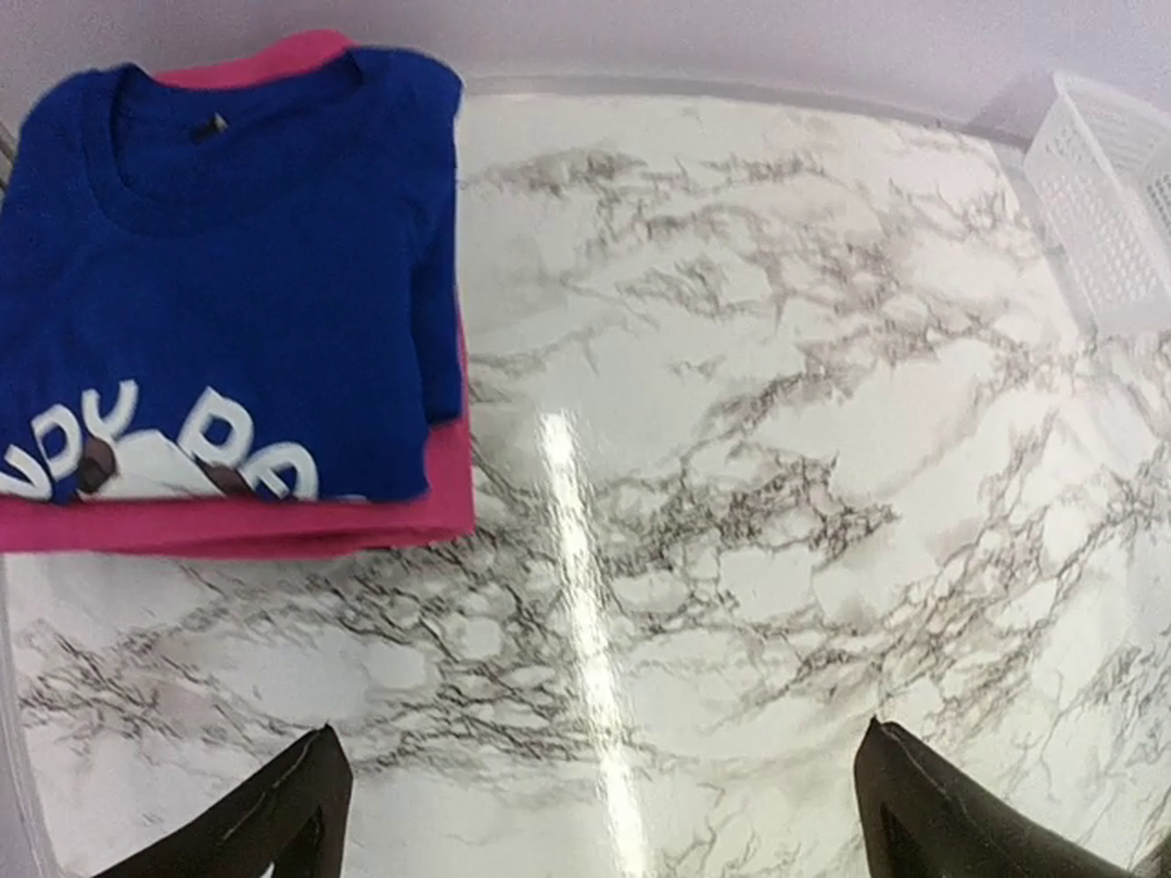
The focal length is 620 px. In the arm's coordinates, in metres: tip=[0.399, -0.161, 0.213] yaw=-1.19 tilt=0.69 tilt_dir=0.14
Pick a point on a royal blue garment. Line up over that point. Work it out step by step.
Royal blue garment: at (236, 277)
Going straight down, the gripper lands at: (526, 657)
Offset right in the picture ≈ -0.124 m
Offset up in the picture ≈ 0.148 m
Picture right, in the arm's axes = (cos(yaw), sin(yaw)) = (cos(-1.19), sin(-1.19)) = (0.372, -0.928)
Picture up, in the arm's axes = (-sin(yaw), cos(yaw)) = (0.928, 0.372)
Move = offset right * picture right + offset up * picture up = -0.124 * (0.372, -0.928) + 0.148 * (0.928, 0.372) = (0.091, 0.170) m
Goal = tip + move = (0.399, -0.161) + (0.091, 0.170) = (0.490, 0.009) m
Distance to move = sqrt(0.091^2 + 0.170^2) = 0.193 m
Lined up already (within 0.02 m)? 0.193 >= 0.02, so no
